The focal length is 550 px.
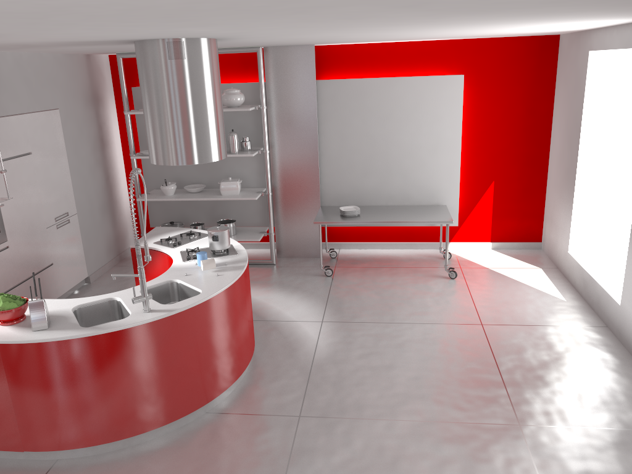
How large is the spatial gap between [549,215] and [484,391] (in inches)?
133

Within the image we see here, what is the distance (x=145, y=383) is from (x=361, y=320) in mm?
2353

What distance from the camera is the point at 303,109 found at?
21.4 feet

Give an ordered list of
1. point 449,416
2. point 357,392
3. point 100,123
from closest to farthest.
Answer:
point 449,416, point 357,392, point 100,123

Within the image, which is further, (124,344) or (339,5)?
(124,344)

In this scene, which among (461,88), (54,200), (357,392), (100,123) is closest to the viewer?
(357,392)

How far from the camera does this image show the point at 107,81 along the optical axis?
6.95 m

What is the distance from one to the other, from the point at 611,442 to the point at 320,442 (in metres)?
1.85

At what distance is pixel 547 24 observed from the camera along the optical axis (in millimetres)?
4218

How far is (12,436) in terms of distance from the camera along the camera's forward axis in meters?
3.45

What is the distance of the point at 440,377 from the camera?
4285 millimetres

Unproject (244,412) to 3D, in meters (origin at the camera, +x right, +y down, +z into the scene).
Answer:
(-0.51, 1.27, 3.95)

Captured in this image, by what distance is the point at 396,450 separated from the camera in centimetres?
349

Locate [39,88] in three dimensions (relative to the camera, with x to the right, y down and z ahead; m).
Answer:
(-2.82, -1.51, 5.57)

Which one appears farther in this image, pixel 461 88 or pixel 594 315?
pixel 461 88

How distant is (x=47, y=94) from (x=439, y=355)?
185 inches

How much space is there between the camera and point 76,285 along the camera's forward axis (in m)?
6.32

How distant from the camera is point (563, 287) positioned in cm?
586

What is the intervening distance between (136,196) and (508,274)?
4566mm

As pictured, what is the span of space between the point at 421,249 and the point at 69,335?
4.90m

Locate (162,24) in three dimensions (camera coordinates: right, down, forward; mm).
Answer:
(-811, -1117, 2884)

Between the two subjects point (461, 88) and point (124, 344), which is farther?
point (461, 88)

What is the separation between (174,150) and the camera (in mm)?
4314
